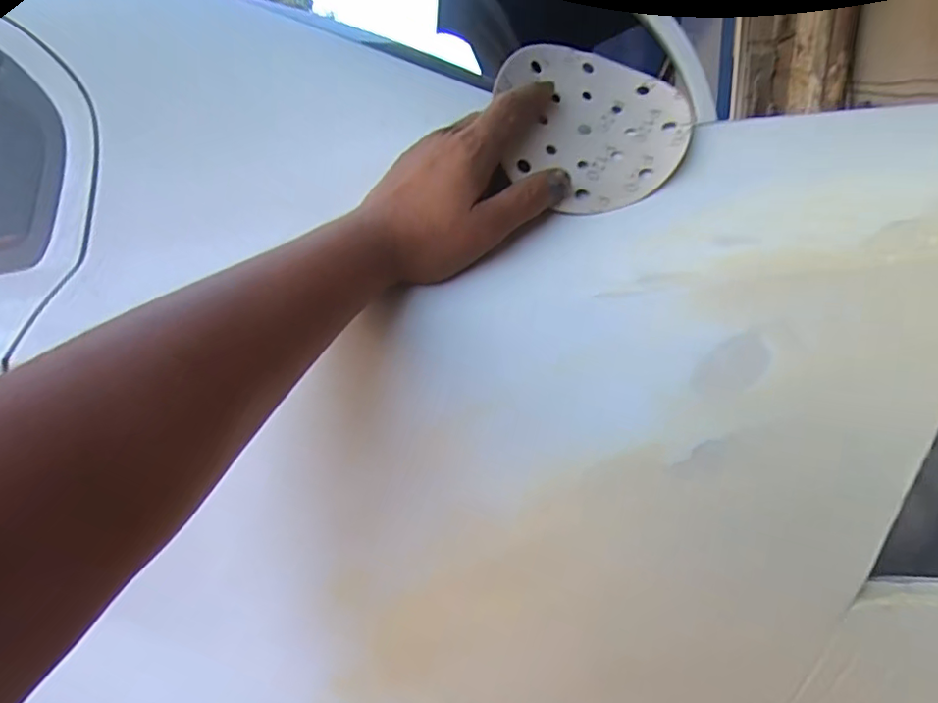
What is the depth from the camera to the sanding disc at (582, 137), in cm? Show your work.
Edge pixels: (492, 93), (684, 95)
Physical size across the line of sight ≈ 13.5 cm
Size in pixels = √((684 - 492)² + (95 - 93)²) = 192 px
Focal length ≈ 550 px
Depth = focal length × physical size / size in pixels = 550 × 13.5 / 192 = 38.7 cm
